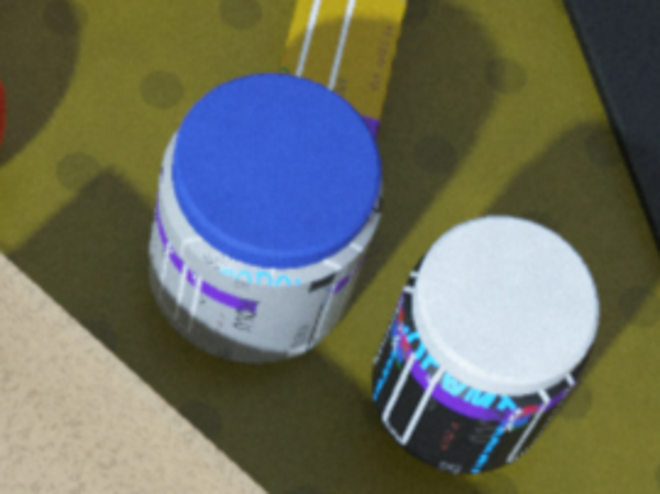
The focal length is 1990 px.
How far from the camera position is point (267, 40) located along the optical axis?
930 millimetres

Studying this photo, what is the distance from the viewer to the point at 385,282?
0.883m

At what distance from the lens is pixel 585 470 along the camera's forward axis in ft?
2.814

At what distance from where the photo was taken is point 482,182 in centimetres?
91.3

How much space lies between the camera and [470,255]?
0.782 metres

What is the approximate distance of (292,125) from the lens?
791 mm

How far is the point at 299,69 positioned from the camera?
881 millimetres
